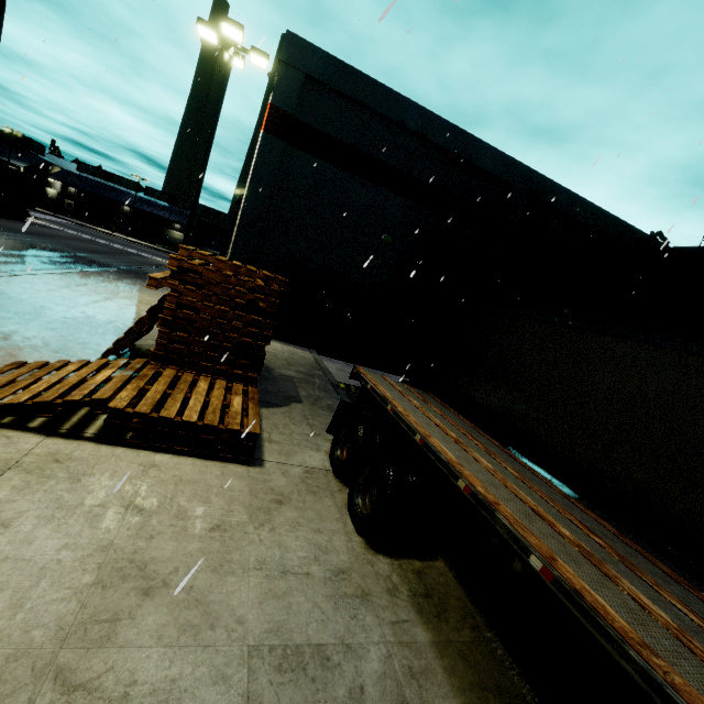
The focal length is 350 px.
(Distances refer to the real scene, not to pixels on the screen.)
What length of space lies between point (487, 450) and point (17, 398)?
243 inches

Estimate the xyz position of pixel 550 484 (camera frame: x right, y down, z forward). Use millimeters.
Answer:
(2693, 1797, 4773)

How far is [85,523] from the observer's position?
337 centimetres

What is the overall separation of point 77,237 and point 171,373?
37616 mm

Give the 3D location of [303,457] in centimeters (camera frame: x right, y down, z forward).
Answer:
(-83, 178, 595)

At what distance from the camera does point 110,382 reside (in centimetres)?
497

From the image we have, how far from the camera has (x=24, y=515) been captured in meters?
3.24

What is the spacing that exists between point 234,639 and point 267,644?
0.27m

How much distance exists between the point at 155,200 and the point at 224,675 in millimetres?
86680

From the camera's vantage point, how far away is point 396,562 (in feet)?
13.9

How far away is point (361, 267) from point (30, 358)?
463 inches

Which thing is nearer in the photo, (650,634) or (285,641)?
(650,634)

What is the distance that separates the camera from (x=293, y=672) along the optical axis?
2.69 meters

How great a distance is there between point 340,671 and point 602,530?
3.08 metres

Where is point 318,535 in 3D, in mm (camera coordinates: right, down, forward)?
(-405, 2213, 4254)

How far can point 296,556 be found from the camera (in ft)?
12.5

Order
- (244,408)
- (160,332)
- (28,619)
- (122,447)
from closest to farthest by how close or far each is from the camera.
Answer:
1. (28,619)
2. (122,447)
3. (244,408)
4. (160,332)

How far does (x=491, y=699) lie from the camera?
2.99m

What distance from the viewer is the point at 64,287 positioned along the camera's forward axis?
1188 centimetres

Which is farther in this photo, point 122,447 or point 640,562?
point 122,447

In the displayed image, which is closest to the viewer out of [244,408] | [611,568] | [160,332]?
[611,568]

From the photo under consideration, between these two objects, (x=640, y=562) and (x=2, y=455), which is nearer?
(x=640, y=562)

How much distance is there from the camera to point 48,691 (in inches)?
84.5
